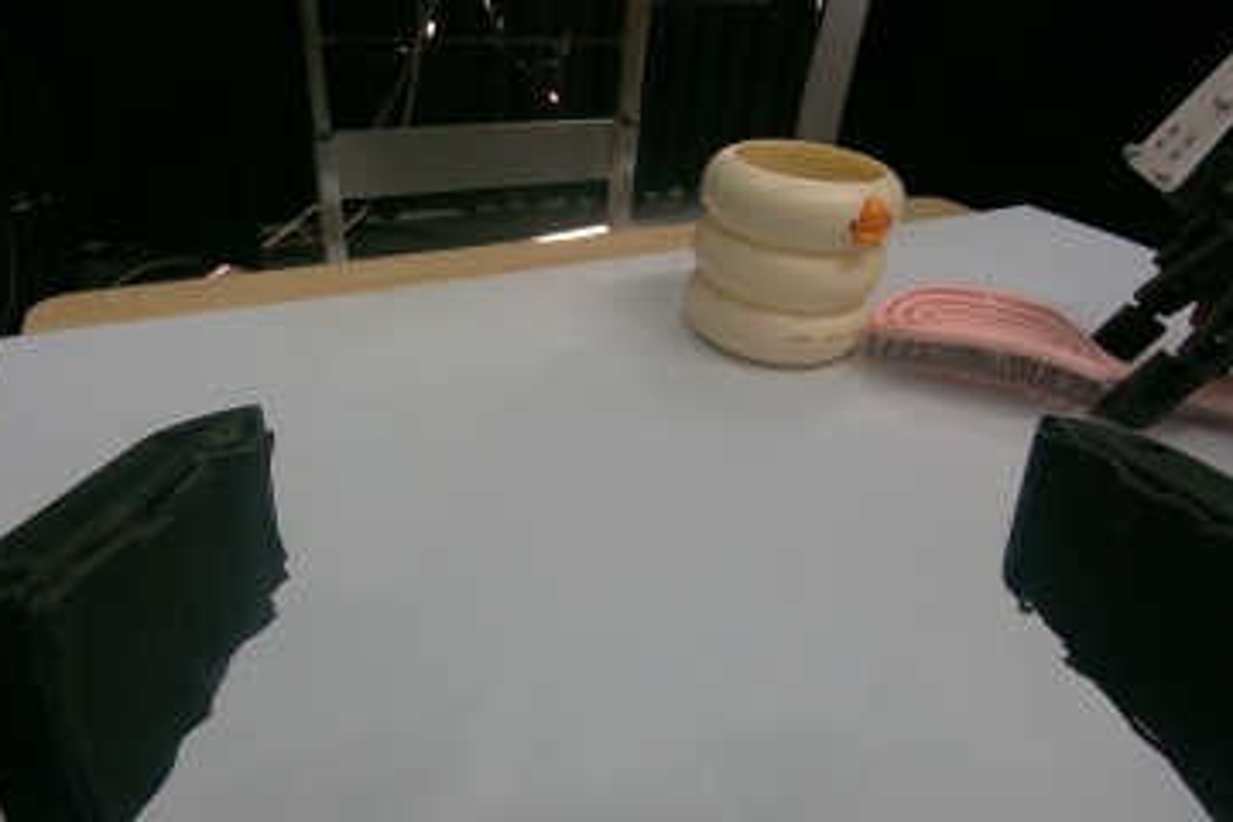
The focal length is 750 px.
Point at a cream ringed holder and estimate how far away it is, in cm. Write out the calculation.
Pixel: (799, 241)
Opposite edges: (693, 237), (882, 268)
Apparent size = √((882 - 693)² + (268 - 237)²) = 192 px
Real size ≈ 9.7 cm
Depth = focal length · real size / apparent size = 750 · 9.7 / 192 = 37.9 cm
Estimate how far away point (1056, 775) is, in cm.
21.2
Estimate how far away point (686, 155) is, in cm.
243.8
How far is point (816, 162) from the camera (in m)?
0.414
